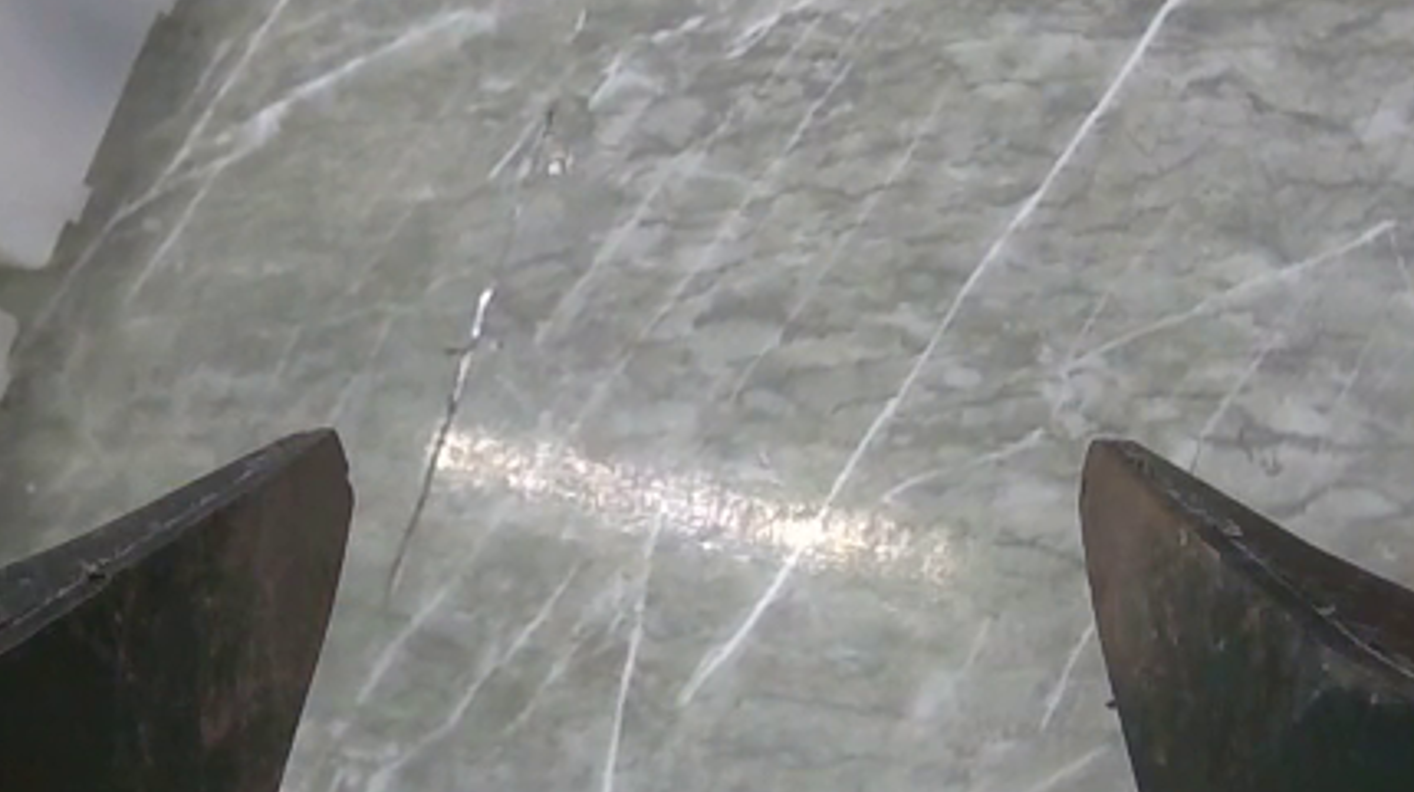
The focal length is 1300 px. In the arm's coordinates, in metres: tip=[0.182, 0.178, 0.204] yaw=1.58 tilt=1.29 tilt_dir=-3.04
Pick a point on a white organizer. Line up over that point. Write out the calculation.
White organizer: at (8, 57)
Spot straight below the gripper: (981, 683)
Error right in the picture ≈ -0.306 m
Error up in the picture ≈ 0.208 m
Picture right, in the arm's axes = (cos(yaw), sin(yaw)) = (cos(1.58), sin(1.58)) = (-0.009, 1.000)
Picture up, in the arm's axes = (-sin(yaw), cos(yaw)) = (-1.000, -0.009)
Move = error right × picture right + error up × picture up = -0.306 × (-0.009, 1.000) + 0.208 × (-1.000, -0.009) = (-0.205, -0.308) m
New position = tip + move = (0.182, 0.178) + (-0.205, -0.308) = (-0.023, -0.130) m
Length of the move = √((-0.205)² + (-0.308)²) = 0.370 m
Lined up before the move (within 0.02 m)? 0.370 ≥ 0.02, so no
